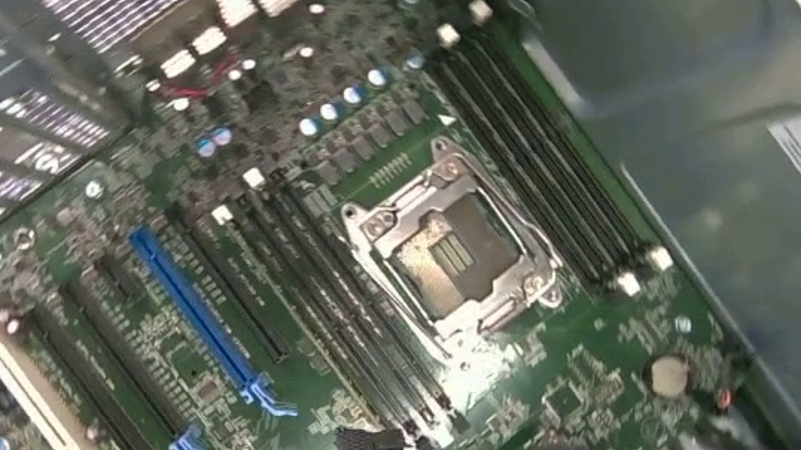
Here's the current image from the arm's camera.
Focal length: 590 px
(1) Next, the distance between the motherboard at column 352, row 221 and the processor socket at column 454, row 254. [mm]
Solution: 53 millimeters.
(2) How wide is the processor socket at column 454, row 254 from the gripper's point of view in mm?
Solution: 75 millimeters.
(3) Camera distance of the motherboard at column 352, row 221 in mm?
Solution: 289 millimeters.
(4) What depth would a depth sensor at the camera report for the processor socket at column 454, row 254 in mm?
Solution: 291 millimeters.
